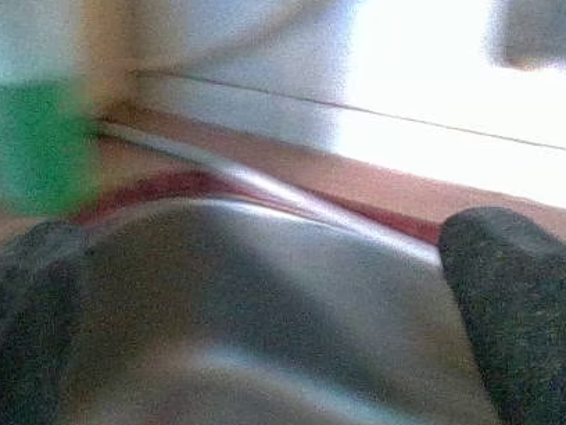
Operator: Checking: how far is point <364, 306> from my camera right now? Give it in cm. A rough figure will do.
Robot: 35 cm
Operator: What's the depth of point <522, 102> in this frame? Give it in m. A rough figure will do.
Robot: 0.35 m
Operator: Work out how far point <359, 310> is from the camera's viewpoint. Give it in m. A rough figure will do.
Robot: 0.35 m
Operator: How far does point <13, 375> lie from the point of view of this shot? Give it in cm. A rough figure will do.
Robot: 6 cm
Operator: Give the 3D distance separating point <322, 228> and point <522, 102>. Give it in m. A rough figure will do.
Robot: 0.14 m
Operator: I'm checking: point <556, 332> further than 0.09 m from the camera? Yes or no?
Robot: no
